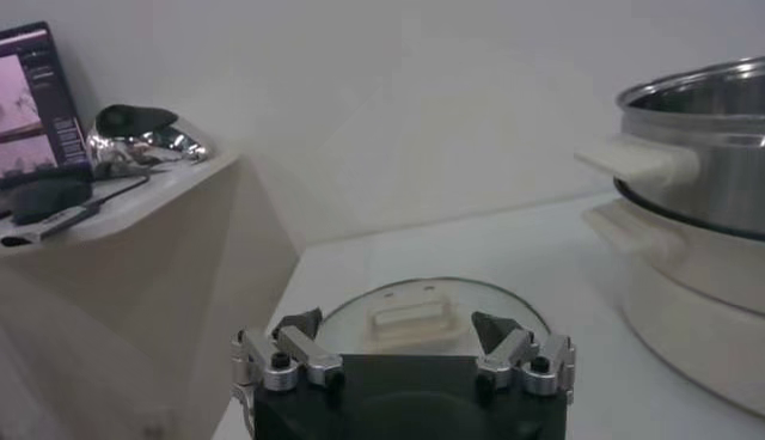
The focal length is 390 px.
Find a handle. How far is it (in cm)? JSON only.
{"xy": [636, 159], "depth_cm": 26.9}
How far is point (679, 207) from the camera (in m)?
0.27
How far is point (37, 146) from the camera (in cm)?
67.5
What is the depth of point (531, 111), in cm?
64.5
